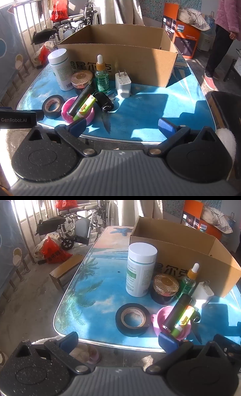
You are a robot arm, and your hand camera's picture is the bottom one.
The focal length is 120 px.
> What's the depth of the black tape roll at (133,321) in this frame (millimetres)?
roughly 232 millimetres
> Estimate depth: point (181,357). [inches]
roughly 2.7 inches
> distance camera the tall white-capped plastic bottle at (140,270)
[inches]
roughly 8.5 inches
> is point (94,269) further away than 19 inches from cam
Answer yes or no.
no
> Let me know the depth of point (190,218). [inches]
roughly 44.7 inches
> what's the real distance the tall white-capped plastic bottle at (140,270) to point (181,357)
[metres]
roughly 0.171 metres
